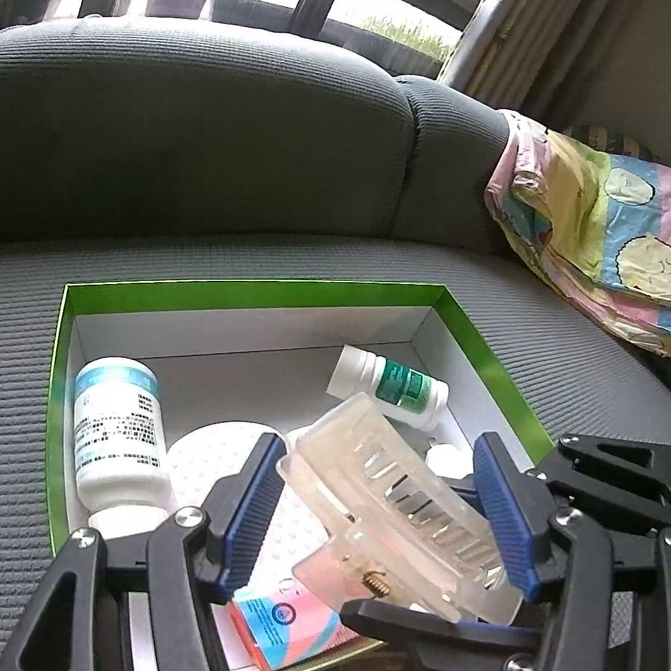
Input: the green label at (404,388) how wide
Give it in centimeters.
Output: 3.4 cm or so.
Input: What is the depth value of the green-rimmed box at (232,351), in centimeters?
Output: Estimated at 25.8 cm.
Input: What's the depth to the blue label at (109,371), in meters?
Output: 0.157 m.
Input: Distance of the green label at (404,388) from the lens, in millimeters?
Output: 255 mm.
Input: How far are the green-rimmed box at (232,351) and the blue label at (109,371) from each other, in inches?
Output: ~4.1 in
